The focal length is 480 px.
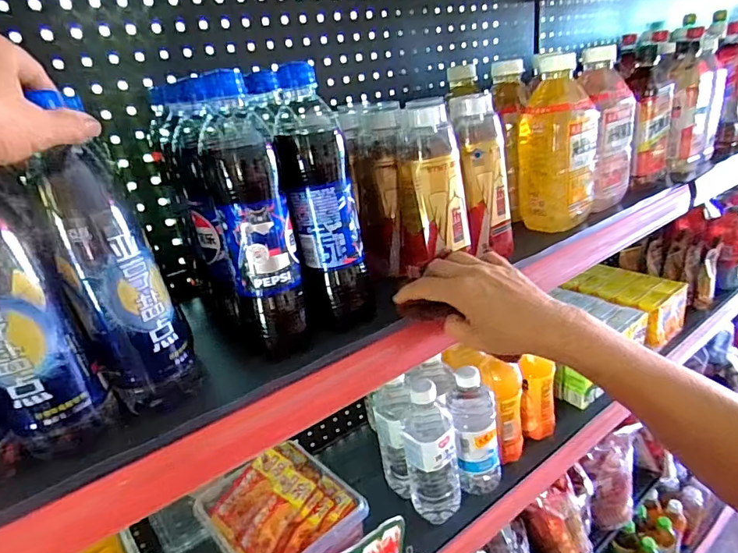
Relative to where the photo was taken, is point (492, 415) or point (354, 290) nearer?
point (354, 290)

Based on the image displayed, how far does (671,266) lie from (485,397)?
750mm

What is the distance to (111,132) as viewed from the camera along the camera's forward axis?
0.546 metres

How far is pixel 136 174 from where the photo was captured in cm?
57.4

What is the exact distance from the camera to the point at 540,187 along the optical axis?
2.012ft

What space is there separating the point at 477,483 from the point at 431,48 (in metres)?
0.661

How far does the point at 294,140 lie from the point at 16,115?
0.191 metres

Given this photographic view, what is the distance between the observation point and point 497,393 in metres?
0.672

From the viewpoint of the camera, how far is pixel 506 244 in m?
0.562

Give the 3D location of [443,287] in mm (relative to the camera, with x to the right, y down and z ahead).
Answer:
(68, 10, 422)

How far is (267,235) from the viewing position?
39.5 cm

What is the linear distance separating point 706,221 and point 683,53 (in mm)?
567

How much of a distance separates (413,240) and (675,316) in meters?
0.758

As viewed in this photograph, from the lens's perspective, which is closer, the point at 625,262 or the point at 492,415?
the point at 492,415

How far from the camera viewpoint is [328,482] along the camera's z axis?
0.581 metres

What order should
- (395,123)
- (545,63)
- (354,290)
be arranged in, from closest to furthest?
(354,290) < (395,123) < (545,63)

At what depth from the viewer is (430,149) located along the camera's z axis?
48.6 centimetres

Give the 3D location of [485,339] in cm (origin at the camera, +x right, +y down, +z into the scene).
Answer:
(10.1, 5.5, 40.0)

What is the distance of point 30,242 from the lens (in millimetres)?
327

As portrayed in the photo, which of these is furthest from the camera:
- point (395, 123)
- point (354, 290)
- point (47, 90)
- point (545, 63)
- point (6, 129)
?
point (545, 63)

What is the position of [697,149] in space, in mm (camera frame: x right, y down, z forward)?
(579, -223, 813)

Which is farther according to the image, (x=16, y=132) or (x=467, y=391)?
(x=467, y=391)

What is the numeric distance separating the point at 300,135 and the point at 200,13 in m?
0.272
